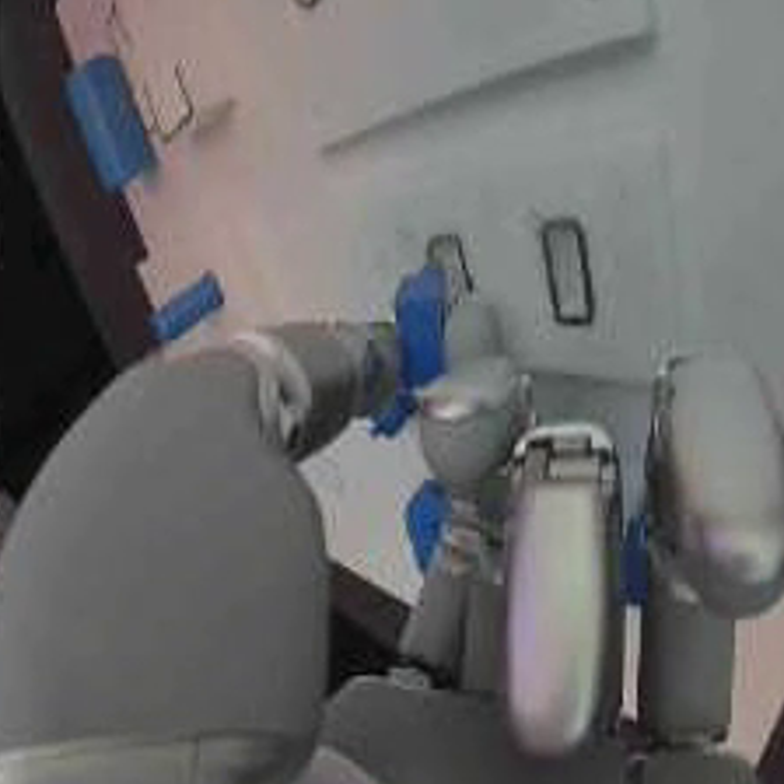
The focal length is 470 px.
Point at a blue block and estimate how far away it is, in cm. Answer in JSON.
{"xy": [103, 103], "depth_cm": 21.1}
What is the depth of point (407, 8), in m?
0.102
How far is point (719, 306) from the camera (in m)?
0.093
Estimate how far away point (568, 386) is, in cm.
13.5
